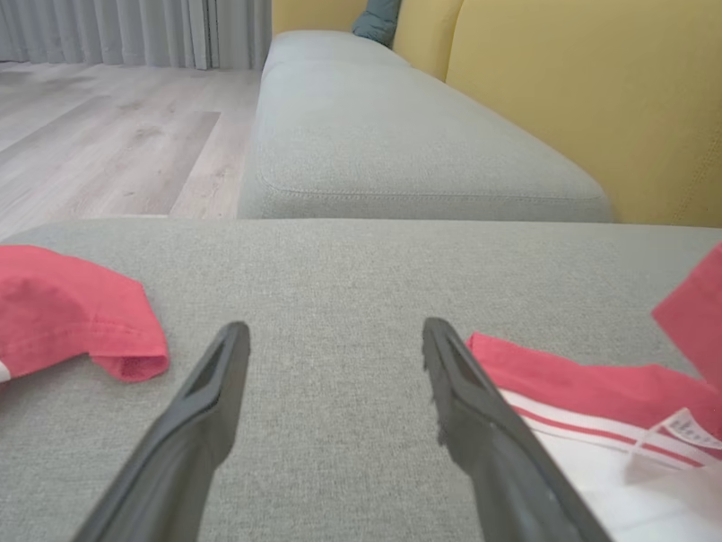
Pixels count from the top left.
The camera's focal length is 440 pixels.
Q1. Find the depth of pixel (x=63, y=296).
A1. About 221 mm.

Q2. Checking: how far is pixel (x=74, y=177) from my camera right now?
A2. About 1396 mm.

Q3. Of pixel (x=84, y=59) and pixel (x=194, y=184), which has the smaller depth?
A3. Pixel (x=194, y=184).

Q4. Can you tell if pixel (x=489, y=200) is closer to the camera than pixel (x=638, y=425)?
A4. No.

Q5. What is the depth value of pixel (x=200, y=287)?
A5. About 306 mm.

